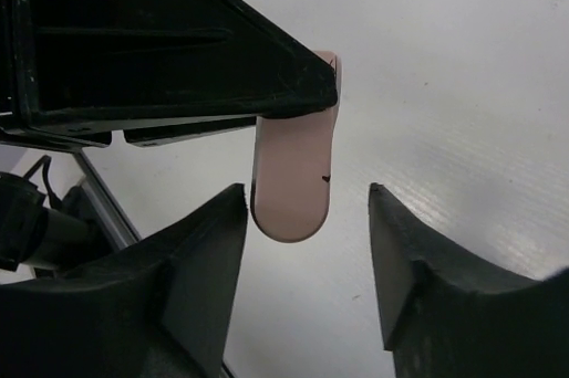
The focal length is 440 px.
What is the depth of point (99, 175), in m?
0.568
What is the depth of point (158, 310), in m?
0.070
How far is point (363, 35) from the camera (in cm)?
42.4
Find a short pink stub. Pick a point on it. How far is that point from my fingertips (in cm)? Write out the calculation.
Where the fingertips would meet: at (305, 195), depth ≈ 14.9 cm
Short pink stub: at (292, 167), depth ≈ 12.9 cm
Forward = object depth − fingertip depth = 12.9 − 14.9 = -2.0 cm
Right of the fingertips ≈ -0.3 cm
Down from the fingertips ≈ -1.1 cm
Straight-line distance = √(forward² + right² + down²) = √((-2.0)² + (-0.3)² + (-1.1)²) = 2.3 cm
